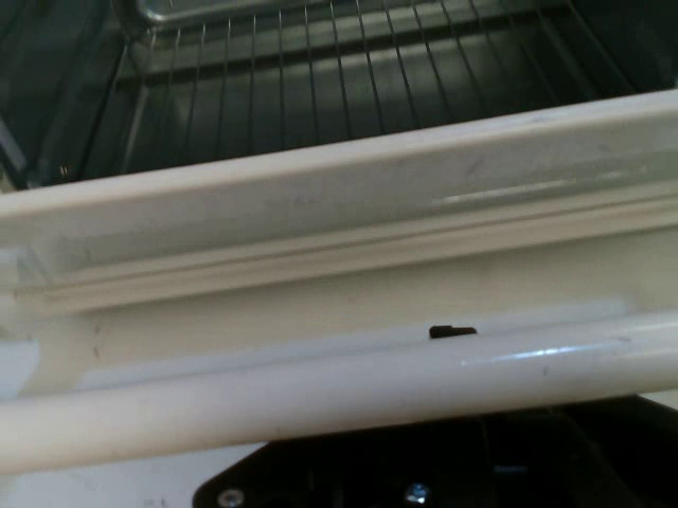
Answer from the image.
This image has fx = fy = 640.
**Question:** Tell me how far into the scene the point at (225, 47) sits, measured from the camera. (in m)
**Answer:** 0.579 m

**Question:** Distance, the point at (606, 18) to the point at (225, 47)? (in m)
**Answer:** 0.318 m

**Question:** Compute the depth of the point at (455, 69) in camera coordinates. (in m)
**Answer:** 0.534 m

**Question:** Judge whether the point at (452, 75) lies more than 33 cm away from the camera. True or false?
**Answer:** True

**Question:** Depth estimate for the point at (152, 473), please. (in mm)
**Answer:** 347 mm

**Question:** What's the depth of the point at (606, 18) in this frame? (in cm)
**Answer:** 48.9 cm

